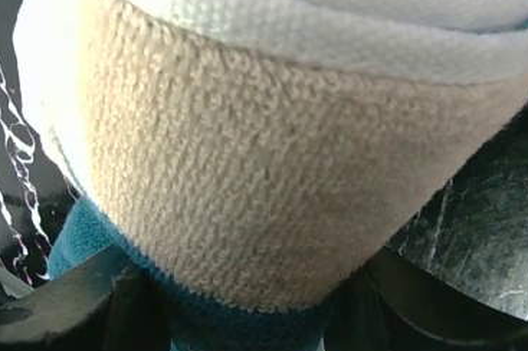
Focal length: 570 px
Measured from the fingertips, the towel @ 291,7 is 3.6in away.
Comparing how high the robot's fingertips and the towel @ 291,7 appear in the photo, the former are lower.
